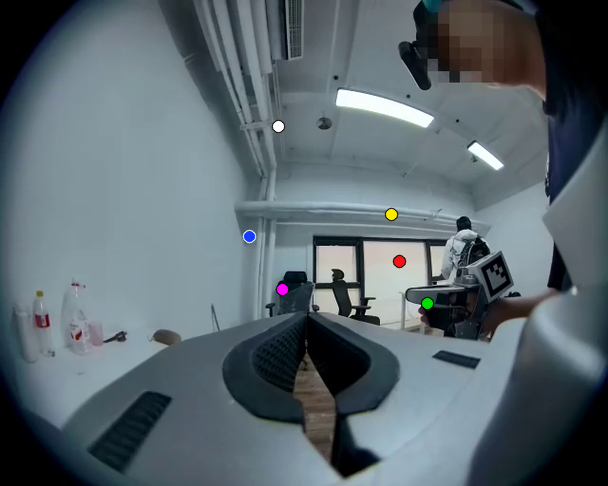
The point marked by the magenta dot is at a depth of 7 feet.
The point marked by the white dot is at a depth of 6 feet.
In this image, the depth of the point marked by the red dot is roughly 9 feet.
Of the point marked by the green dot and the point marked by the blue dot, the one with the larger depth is the point marked by the blue dot.
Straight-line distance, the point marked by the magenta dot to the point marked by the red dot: 8 feet.
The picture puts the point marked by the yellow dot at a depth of 6 feet.
